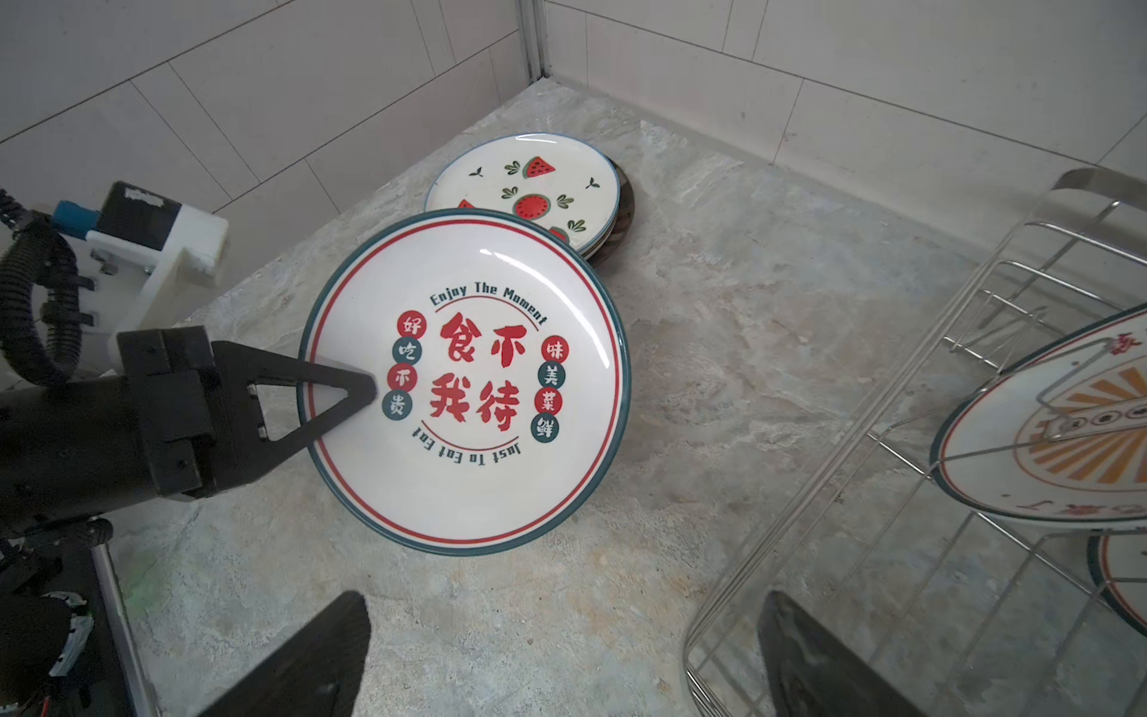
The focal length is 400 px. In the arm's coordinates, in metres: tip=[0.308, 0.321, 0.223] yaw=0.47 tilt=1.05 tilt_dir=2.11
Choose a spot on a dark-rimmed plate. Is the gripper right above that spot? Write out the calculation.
Dark-rimmed plate: at (623, 211)
Spot straight below the gripper: (585, 650)
Gap right in the picture ≈ 0.061 m
Gap up in the picture ≈ 0.361 m
Picture right, in the arm's axes = (cos(yaw), sin(yaw)) = (cos(0.47), sin(0.47)) = (0.892, 0.453)
Picture up, in the arm's axes = (-sin(yaw), cos(yaw)) = (-0.453, 0.892)
Move = gap right × picture right + gap up × picture up = 0.061 × (0.892, 0.453) + 0.361 × (-0.453, 0.892) = (-0.109, 0.350) m
Goal = tip + move = (0.308, 0.321) + (-0.109, 0.350) = (0.199, 0.671) m
Length of the move = √((-0.109)² + 0.350²) = 0.367 m
Lined up (within 0.02 m)? 0.367 ≥ 0.02, so no
